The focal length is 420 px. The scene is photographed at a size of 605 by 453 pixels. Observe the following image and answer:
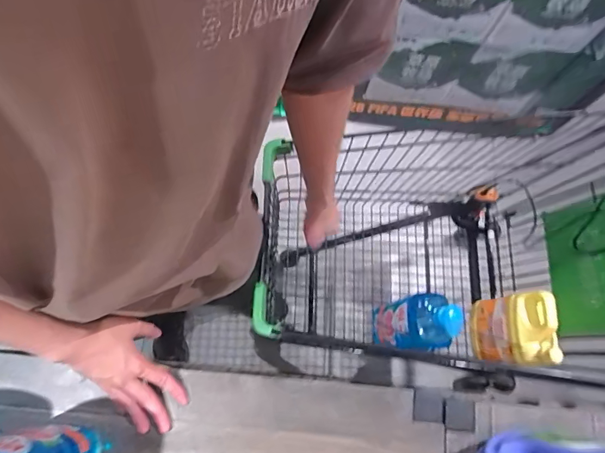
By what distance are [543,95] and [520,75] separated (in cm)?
11.6

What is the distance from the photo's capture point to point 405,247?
3.457 feet

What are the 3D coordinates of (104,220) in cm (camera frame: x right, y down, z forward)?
(-14.9, -0.5, 30.8)

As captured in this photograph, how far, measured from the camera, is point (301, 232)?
3.249 feet

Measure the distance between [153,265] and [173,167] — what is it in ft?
0.40

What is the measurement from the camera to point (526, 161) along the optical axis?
904 mm

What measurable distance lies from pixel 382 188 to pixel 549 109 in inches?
28.96

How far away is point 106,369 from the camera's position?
0.46 metres

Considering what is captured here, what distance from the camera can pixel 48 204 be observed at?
27.1cm

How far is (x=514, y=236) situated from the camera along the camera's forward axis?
3.312ft

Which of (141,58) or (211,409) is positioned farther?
(211,409)

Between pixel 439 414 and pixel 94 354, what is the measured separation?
0.44m

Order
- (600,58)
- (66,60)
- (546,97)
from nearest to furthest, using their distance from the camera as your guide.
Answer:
(66,60), (600,58), (546,97)

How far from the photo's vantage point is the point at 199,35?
23.7 cm

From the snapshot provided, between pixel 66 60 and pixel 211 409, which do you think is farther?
pixel 211 409

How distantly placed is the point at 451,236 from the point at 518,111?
23.87 inches

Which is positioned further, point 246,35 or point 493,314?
point 493,314

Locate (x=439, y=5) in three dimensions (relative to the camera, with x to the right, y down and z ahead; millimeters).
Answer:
(336, -544, 1100)

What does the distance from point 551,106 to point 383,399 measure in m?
1.20

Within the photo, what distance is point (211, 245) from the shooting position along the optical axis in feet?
1.47

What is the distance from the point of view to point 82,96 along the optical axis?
0.23 m

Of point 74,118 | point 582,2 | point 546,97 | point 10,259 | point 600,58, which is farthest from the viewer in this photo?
point 546,97

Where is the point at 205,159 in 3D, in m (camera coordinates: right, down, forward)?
(-0.076, -0.052, 0.327)
